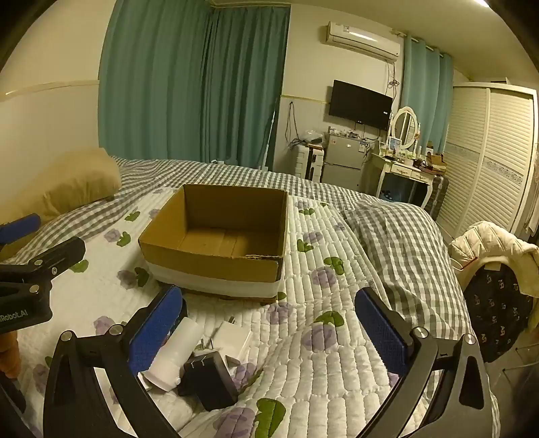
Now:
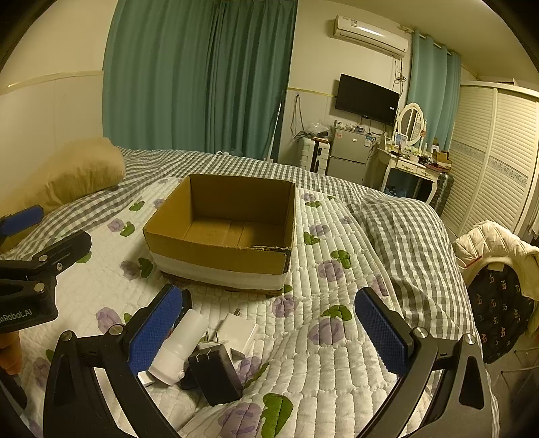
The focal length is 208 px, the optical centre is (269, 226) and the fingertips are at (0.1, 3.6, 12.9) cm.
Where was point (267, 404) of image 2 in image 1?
[261, 409]
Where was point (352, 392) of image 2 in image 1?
[344, 396]
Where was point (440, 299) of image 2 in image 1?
[434, 302]
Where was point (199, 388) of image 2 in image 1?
[195, 395]
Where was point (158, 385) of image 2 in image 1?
[155, 391]
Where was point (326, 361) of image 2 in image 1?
[319, 366]
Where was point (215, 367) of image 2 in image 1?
[210, 374]
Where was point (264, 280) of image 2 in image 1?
[258, 288]
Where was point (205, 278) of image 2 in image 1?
[200, 287]
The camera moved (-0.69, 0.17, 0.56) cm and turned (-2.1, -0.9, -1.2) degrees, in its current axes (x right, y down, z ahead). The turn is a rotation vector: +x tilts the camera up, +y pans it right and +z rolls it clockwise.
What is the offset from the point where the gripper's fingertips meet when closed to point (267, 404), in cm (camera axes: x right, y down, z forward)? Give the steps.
In image 1: (261, 409)
Lens distortion: too large to triangulate
Depth by eye ≈ 12.9 cm
Right of the camera ≈ -0.1 cm
Down from the camera ≈ 15.3 cm
Offset = (right, down, depth) - fingertips = (-0.1, 15.3, 12.9) - (0.1, 3.6, 12.9) = (-0.2, 11.7, 0.0) cm
Between the fingers? no
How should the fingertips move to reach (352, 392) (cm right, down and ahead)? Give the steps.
In image 1: (344, 396)
Lens distortion: too large to triangulate
Depth by eye ≈ 12.5 cm
Right of the camera ≈ 7.2 cm
Down from the camera ≈ 14.3 cm
Offset = (right, down, depth) - fingertips = (7.2, 14.3, 12.5) - (0.1, 3.6, 12.9) = (7.1, 10.7, -0.4) cm
Between the fingers? no
